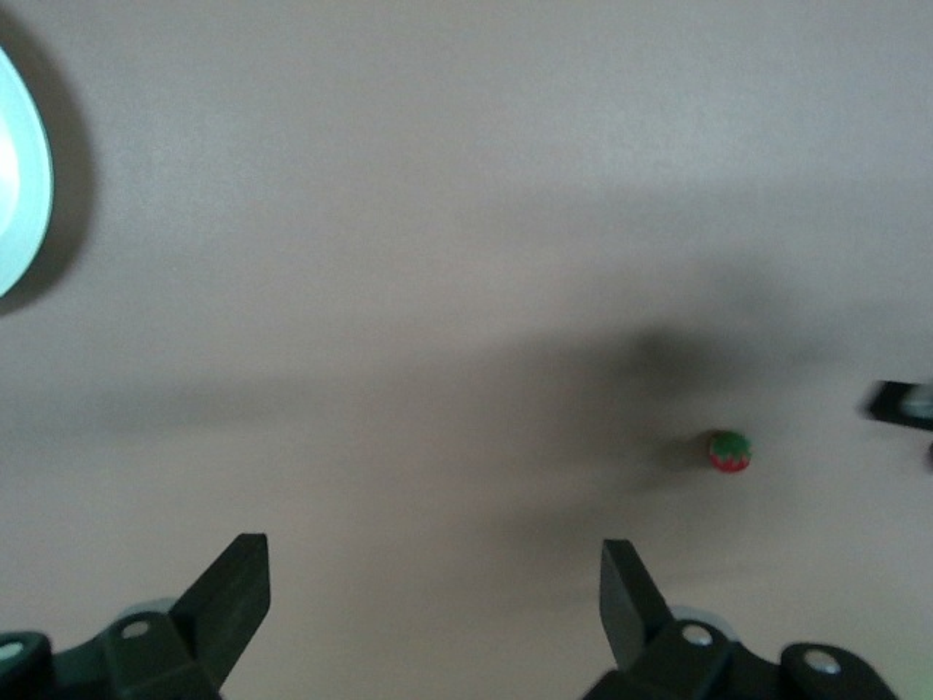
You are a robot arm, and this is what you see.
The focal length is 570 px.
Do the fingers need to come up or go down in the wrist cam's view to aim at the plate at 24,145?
up

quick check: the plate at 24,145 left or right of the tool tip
left

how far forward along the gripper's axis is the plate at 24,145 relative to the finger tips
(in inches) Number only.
6.3

